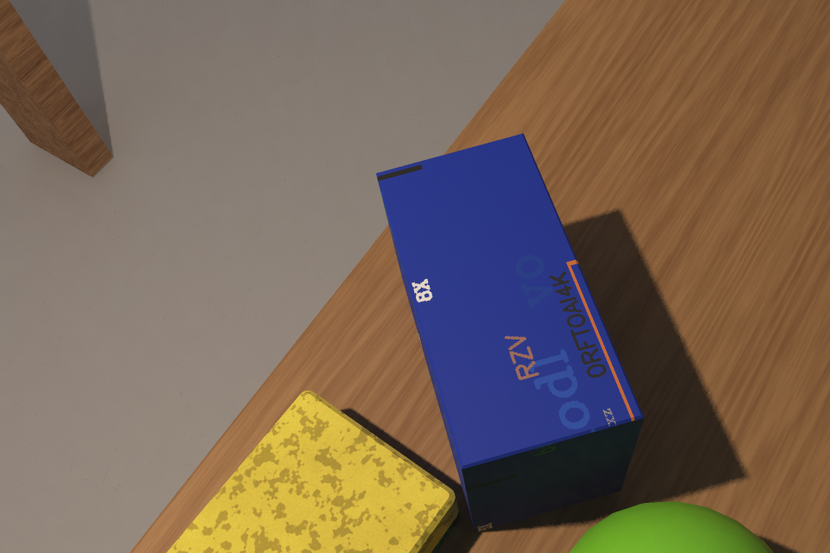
**Question:** Camera distance of the box at (509, 333)?
A. 10.0 centimetres
B. 16.7 centimetres
C. 27.7 centimetres
**Answer:** C.

**Question:** Quick one: point (471, 437) or point (290, 305), which is farther out from the camera?
A. point (290, 305)
B. point (471, 437)
**Answer:** A.

**Question:** From where this photo was taken, how far away is point (788, 501)?
A. 49.8 centimetres
B. 31.5 centimetres
C. 78.7 centimetres
**Answer:** B.

**Question:** I'm trying to tell which is farther from the camera, point (302, 224) or point (661, 519).
A. point (302, 224)
B. point (661, 519)
**Answer:** A.

**Question:** Tell me how far into the scene point (230, 346) sits, measured from the camera.
A. 244.3 centimetres
B. 139.3 centimetres
C. 45.3 centimetres
D. 79.4 centimetres
**Answer:** B.

**Question:** Point (85, 262) — depth?
A. 83.1 centimetres
B. 151.6 centimetres
**Answer:** B.

